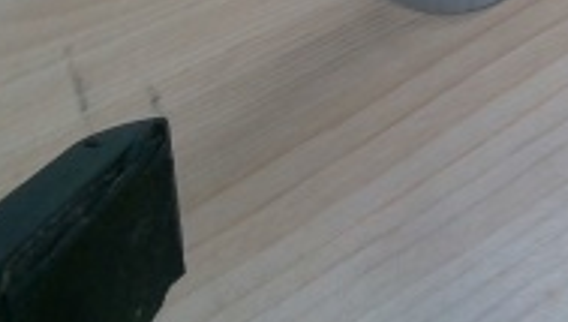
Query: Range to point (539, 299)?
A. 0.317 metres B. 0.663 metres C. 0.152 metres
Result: C.
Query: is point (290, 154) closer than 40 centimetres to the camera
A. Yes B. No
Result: A.
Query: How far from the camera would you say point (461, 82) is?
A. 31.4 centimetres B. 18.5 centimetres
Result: B.
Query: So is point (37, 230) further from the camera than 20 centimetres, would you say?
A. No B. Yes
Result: A.
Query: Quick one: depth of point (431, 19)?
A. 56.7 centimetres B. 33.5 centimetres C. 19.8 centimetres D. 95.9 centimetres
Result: C.
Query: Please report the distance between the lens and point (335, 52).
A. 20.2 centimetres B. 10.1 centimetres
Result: A.
